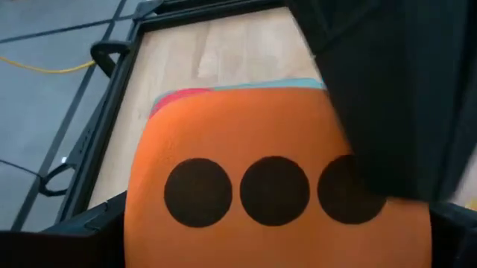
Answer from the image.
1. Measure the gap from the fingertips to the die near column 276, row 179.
2.0 inches.
